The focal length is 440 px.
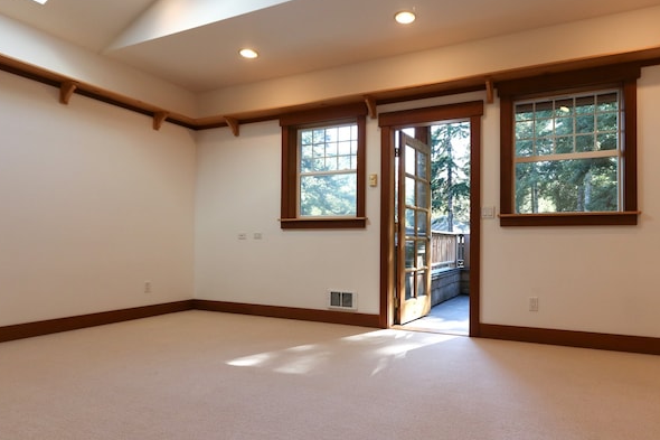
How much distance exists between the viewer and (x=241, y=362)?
10.0 feet

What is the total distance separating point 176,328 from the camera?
4218 millimetres

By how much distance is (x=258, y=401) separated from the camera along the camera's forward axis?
2.33 meters

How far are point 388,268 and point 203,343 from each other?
1.87m

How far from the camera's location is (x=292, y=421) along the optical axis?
6.83 ft

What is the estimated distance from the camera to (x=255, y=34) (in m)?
3.84

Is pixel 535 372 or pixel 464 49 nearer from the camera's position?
pixel 535 372

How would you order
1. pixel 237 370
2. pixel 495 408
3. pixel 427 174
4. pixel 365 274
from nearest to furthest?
1. pixel 495 408
2. pixel 237 370
3. pixel 365 274
4. pixel 427 174

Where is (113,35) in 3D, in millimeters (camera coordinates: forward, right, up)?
(4121, -2034, 1735)

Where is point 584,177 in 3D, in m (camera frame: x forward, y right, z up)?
(3.76, 2.13, 0.36)

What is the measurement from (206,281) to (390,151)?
276 cm

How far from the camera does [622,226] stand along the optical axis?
3.53 metres

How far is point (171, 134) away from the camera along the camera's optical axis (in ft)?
17.3

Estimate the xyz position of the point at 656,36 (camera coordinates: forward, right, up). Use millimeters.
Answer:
(3312, 2416, 1361)

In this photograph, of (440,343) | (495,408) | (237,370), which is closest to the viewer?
(495,408)

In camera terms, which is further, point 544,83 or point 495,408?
point 544,83

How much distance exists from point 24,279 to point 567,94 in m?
4.93

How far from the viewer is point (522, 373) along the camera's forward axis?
2.90m

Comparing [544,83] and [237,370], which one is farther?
[544,83]

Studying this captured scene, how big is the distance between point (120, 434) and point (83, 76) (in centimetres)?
346

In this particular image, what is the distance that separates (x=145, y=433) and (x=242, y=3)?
3103mm

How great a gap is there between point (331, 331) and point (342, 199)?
143cm

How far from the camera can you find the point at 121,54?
4256mm
